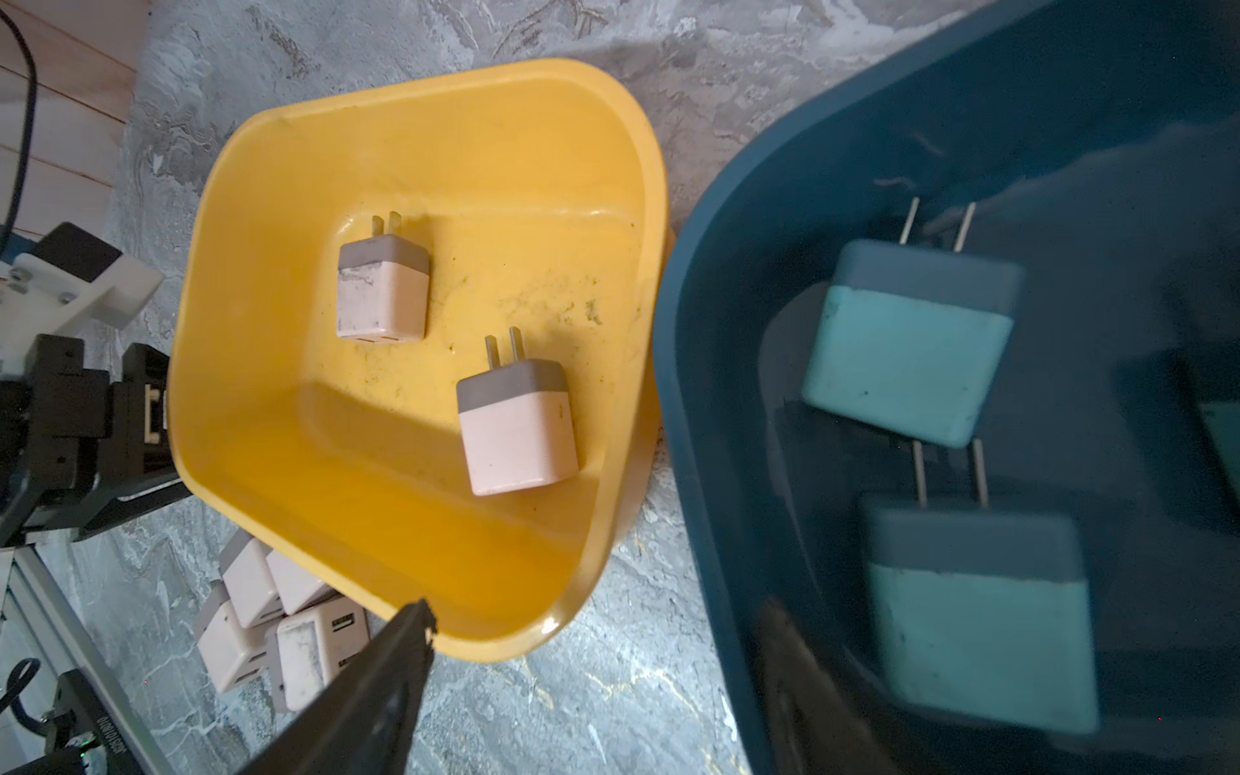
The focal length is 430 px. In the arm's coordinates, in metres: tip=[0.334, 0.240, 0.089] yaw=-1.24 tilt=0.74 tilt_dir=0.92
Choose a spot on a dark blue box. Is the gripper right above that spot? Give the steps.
Dark blue box: pixel (873, 134)
Where the gripper would land: (695, 556)
Offset right in the picture: about 0.059 m
Offset up in the picture: about 0.107 m
Picture right, in the arm's axes = (cos(yaw), sin(yaw)) = (cos(-1.24), sin(-1.24)) = (0.325, -0.946)
Picture up, in the arm's axes = (-sin(yaw), cos(yaw)) = (0.946, 0.325)
Move = offset right * picture right + offset up * picture up = 0.059 * (0.325, -0.946) + 0.107 * (0.946, 0.325) = (0.120, -0.021) m
Target = tip + move = (0.334, 0.240) + (0.120, -0.021) = (0.454, 0.219) m
Length of the move = sqrt(0.120^2 + (-0.021)^2) = 0.122 m
Lined up (within 0.02 m)? 0.122 >= 0.02, so no
